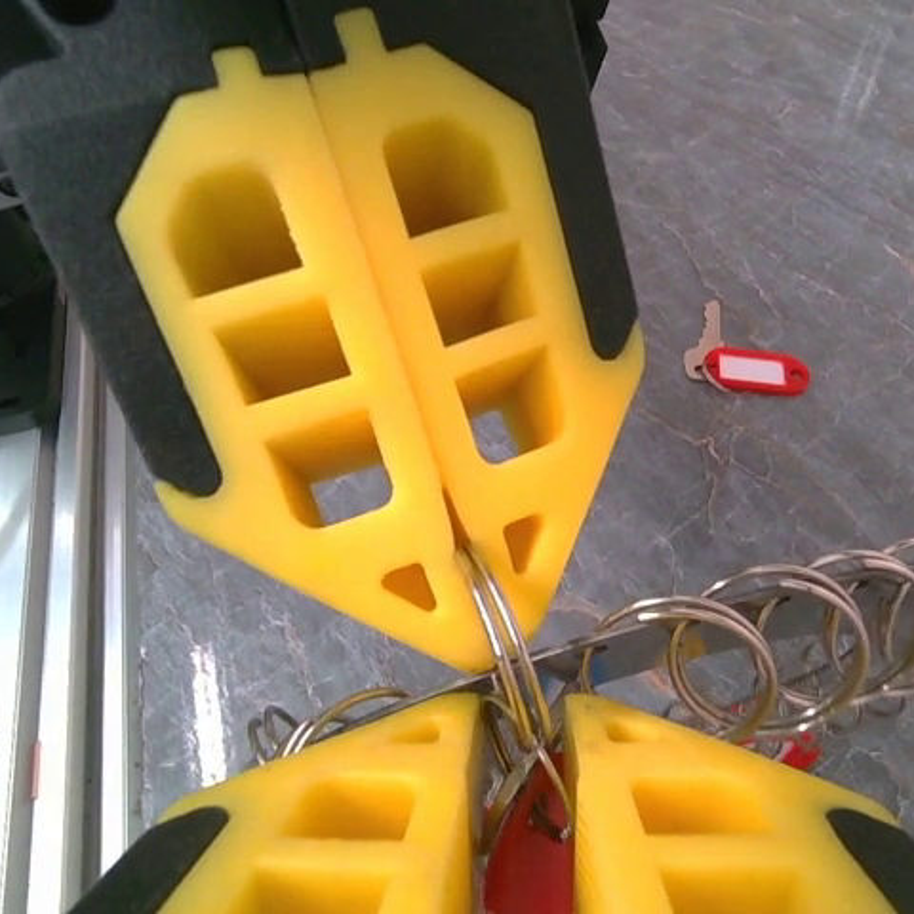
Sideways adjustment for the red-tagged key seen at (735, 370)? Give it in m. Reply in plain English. I'd say 0.096 metres to the right.
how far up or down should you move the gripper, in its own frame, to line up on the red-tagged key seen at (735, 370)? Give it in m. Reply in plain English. The TCP, moving up or down in the tool frame to center on the red-tagged key seen at (735, 370), needs to go 0.043 metres down.
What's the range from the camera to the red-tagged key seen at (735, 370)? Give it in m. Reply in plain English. The camera is 0.340 metres from the red-tagged key seen at (735, 370).
